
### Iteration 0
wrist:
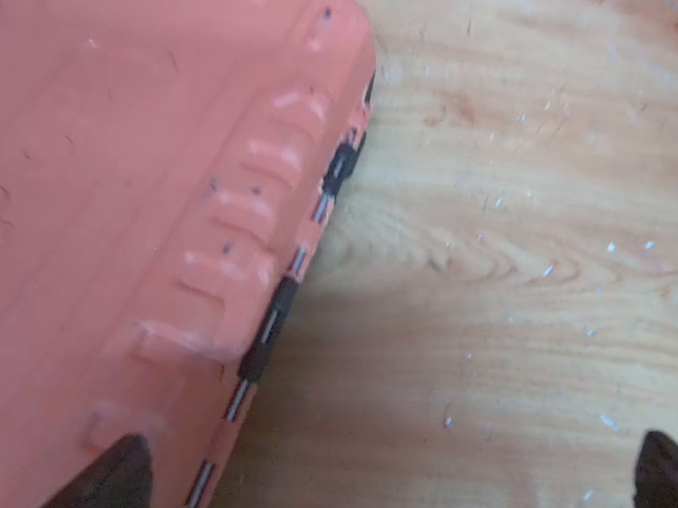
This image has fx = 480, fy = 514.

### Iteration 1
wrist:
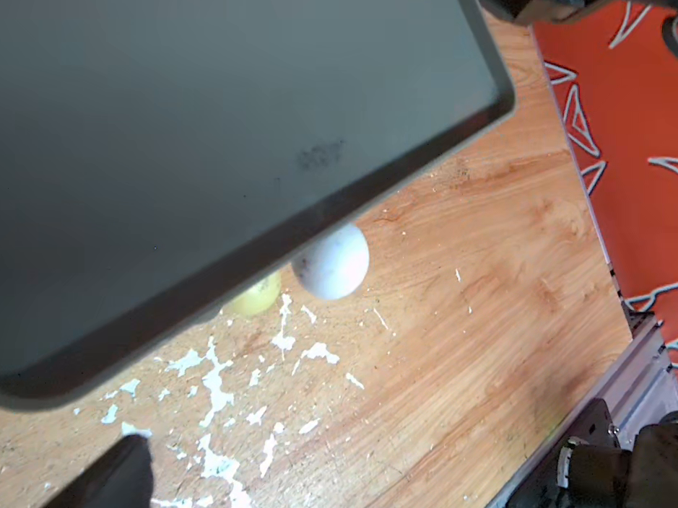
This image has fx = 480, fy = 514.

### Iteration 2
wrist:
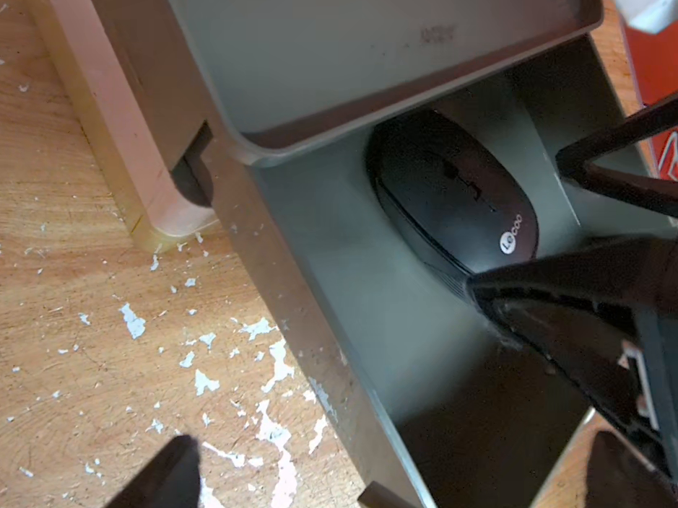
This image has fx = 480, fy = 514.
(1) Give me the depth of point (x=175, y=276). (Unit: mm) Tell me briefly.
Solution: Close to 326 millimeters.
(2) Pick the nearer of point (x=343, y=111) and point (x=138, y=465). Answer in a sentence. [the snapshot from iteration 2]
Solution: That's point (x=343, y=111).
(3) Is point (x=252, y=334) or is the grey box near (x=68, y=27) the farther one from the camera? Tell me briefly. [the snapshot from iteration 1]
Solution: point (x=252, y=334)
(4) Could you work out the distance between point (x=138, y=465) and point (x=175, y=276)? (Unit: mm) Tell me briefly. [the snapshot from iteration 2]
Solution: Somewhere around 101 millimeters.
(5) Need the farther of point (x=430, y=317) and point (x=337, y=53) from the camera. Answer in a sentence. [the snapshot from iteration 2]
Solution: Point (x=430, y=317) sits farther back.
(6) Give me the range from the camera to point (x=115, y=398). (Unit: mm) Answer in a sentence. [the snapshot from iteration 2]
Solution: It's about 307 millimeters away.
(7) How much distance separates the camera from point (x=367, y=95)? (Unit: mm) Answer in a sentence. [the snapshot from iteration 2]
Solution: It's roughly 151 millimeters from the lens.
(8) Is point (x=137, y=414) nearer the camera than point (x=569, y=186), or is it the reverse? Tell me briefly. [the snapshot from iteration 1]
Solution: Point (x=137, y=414).
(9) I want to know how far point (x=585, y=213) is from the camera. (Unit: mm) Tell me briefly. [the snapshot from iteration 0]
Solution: About 217 millimeters.
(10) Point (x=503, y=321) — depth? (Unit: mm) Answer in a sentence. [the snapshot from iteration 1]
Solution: The camera is 505 millimeters from point (x=503, y=321).
